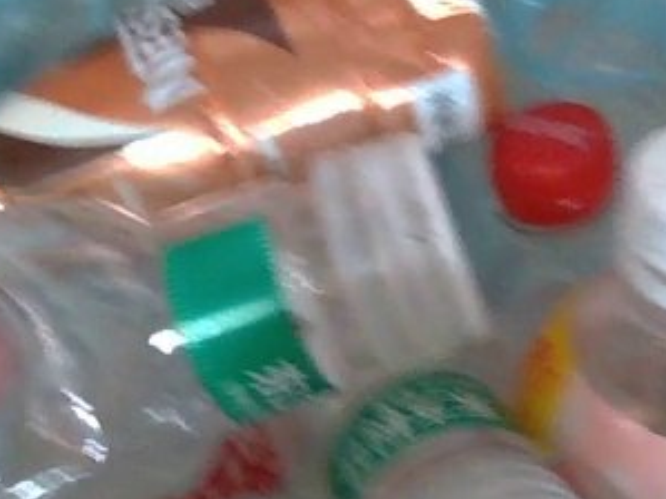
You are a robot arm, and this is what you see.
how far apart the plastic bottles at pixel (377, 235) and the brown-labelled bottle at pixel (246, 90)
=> Approx. 58 millimetres
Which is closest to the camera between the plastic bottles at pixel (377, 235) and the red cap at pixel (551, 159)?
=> The plastic bottles
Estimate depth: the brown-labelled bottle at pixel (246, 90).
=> Approx. 186 millimetres
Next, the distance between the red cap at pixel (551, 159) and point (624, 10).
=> Approx. 36 millimetres
